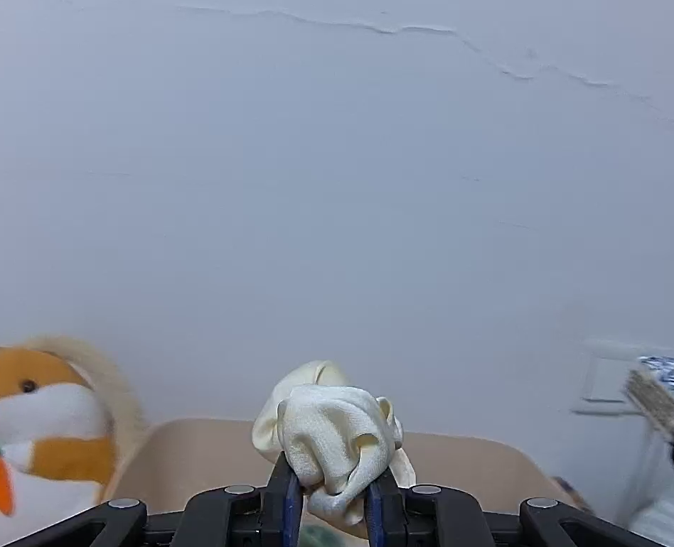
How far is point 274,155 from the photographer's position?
1.511 ft

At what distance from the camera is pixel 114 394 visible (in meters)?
0.348

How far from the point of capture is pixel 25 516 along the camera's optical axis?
0.280m

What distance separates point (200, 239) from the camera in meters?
0.461

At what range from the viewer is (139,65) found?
422 millimetres

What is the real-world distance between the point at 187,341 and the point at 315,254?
0.143 meters

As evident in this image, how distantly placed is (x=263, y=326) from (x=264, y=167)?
0.478 feet

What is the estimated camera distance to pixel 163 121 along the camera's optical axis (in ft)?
1.429

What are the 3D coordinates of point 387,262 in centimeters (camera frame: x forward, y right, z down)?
(49.9, 4.8, -1.1)

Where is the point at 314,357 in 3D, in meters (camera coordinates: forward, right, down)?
(0.503, -0.021, 0.080)

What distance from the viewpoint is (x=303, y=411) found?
0.127m

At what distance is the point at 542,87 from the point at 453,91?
10.2 centimetres

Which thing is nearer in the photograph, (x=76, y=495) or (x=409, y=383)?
(x=76, y=495)

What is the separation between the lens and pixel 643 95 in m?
0.517

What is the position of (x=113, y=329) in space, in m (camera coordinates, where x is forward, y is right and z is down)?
(0.460, -0.208, 0.049)

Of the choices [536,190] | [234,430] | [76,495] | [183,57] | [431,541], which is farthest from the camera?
[536,190]

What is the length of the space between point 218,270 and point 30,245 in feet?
0.593

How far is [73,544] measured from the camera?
7.7cm

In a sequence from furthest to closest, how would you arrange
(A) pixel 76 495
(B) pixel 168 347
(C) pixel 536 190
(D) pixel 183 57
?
(C) pixel 536 190, (B) pixel 168 347, (D) pixel 183 57, (A) pixel 76 495

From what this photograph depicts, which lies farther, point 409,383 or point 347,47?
point 409,383

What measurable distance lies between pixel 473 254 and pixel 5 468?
1.467ft

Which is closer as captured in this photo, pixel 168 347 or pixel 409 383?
pixel 168 347

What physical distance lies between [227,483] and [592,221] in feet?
1.491
